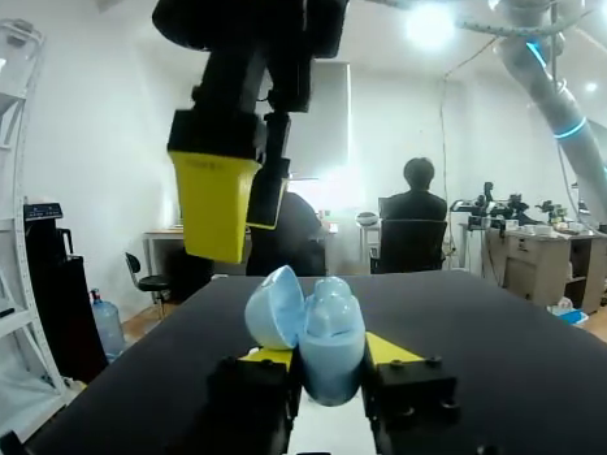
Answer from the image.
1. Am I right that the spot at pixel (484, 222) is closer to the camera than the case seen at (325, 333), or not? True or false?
False.
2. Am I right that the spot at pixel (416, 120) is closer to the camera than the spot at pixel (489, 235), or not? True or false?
False.
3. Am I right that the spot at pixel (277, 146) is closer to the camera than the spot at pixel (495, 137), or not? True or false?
True.
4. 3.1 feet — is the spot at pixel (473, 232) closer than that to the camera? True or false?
False.
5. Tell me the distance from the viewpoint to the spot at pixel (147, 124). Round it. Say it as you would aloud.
Seven feet.
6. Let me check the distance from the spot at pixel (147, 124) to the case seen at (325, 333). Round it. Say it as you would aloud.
Nine feet.
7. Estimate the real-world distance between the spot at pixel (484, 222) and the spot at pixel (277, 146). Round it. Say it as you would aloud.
Seven feet.
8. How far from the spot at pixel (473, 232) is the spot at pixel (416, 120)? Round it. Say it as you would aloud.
Four feet.
